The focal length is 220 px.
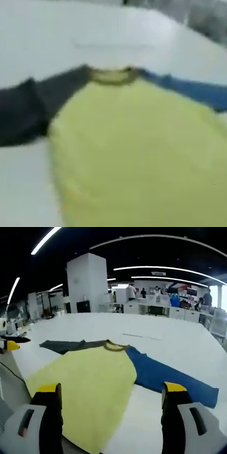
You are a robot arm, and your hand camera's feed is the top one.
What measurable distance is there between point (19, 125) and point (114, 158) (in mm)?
146

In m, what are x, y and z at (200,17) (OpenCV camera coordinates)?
(1.444, -1.515, 3.199)

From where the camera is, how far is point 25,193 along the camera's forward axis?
23.3 centimetres

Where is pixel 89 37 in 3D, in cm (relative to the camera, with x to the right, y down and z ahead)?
(-7.7, -24.0, 67.3)

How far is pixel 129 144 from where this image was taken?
33.8 cm

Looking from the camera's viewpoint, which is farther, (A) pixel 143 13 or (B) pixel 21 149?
(A) pixel 143 13

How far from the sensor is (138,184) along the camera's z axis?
0.28 meters

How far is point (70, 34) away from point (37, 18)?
0.18 meters

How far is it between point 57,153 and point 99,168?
2.30 inches

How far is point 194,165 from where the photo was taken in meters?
0.33

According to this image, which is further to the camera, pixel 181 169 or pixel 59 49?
pixel 59 49

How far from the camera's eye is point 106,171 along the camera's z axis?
0.941 ft

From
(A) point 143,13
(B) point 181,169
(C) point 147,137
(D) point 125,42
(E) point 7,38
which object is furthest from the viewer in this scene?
(A) point 143,13

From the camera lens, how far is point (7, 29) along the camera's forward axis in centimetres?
57.5

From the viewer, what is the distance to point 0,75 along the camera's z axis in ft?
1.30

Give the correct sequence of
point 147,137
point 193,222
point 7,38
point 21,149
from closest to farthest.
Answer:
point 193,222, point 21,149, point 147,137, point 7,38

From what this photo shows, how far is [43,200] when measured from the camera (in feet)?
0.77

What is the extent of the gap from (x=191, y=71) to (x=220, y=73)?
12.0 centimetres

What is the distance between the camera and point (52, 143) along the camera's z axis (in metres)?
0.30

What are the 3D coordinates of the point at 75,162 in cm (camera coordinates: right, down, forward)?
(-4.8, 6.6, 28.6)

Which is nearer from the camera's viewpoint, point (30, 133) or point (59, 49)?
point (30, 133)

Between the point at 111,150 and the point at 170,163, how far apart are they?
0.293 ft

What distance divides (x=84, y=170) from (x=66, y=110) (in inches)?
4.72
